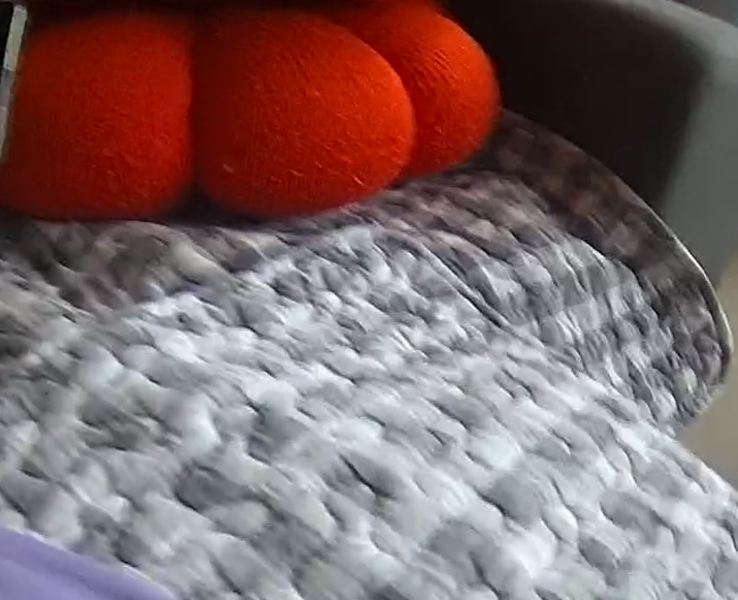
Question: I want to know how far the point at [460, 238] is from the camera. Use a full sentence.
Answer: Looking through the camera, the point at [460, 238] is about 40.0 centimetres away.

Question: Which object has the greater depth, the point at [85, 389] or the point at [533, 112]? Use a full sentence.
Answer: Between the point at [85, 389] and the point at [533, 112], the object deeper in the scene is the point at [533, 112].

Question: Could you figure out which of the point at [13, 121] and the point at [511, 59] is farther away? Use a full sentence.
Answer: Between the point at [13, 121] and the point at [511, 59], the more distant from the lens is the point at [511, 59].

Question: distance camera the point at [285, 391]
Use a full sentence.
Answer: The point at [285, 391] lies at roughly 24.5 centimetres from the camera.

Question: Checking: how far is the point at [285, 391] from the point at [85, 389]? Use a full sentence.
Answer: A string stretched from the point at [285, 391] to the point at [85, 389] would measure 6.5 centimetres.

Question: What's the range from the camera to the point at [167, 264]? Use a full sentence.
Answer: The camera sees the point at [167, 264] at a depth of 32.8 centimetres.

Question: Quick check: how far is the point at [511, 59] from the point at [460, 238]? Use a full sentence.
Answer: The 3D distance between the point at [511, 59] and the point at [460, 238] comes to 17.9 centimetres.

